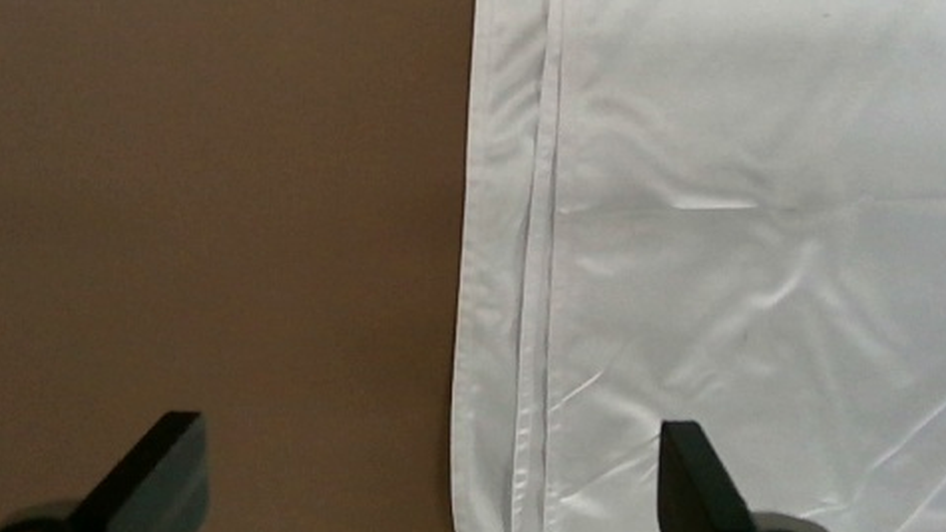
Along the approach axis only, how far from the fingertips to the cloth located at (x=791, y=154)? 12.8 inches
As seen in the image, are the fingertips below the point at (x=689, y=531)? no
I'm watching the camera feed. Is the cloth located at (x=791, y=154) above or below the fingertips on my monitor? above
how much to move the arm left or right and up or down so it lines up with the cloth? 8.0 inches right; 1.6 inches up
